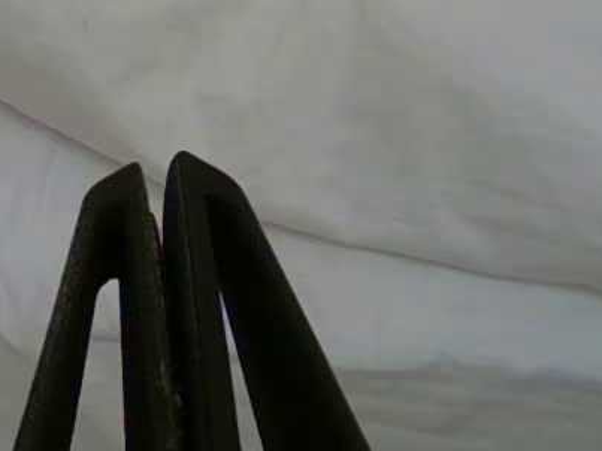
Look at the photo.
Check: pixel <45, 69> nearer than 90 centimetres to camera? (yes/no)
yes

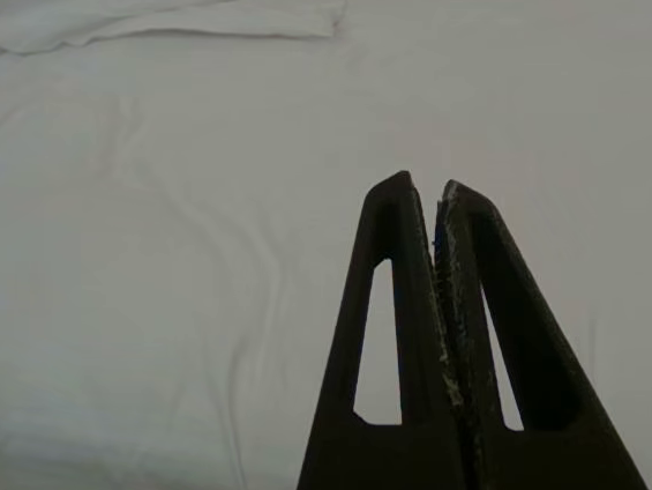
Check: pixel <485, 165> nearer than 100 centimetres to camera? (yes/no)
yes

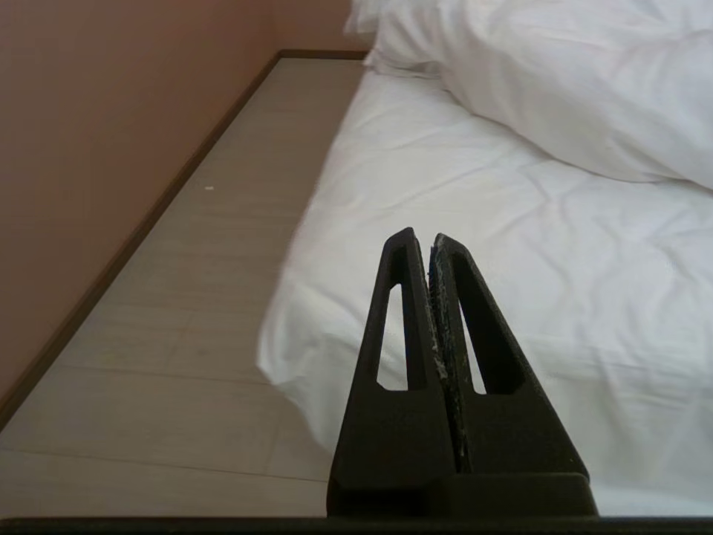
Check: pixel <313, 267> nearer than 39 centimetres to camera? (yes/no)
no

